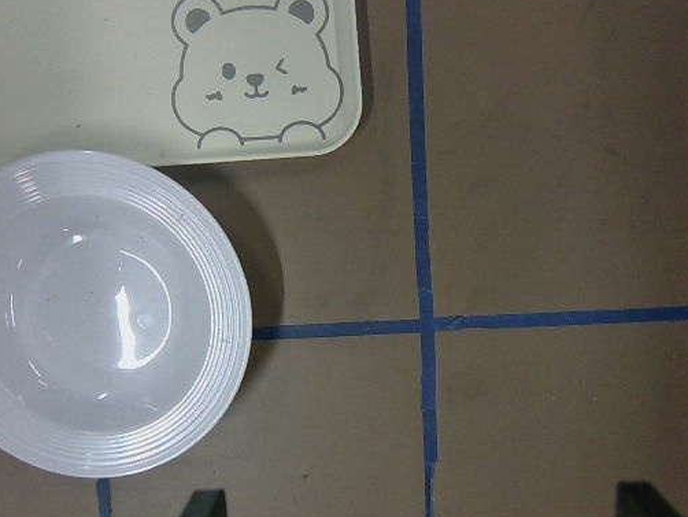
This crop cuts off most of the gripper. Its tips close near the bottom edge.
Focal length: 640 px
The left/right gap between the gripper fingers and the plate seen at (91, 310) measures 210 mm left.
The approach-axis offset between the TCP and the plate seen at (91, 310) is 292 mm.
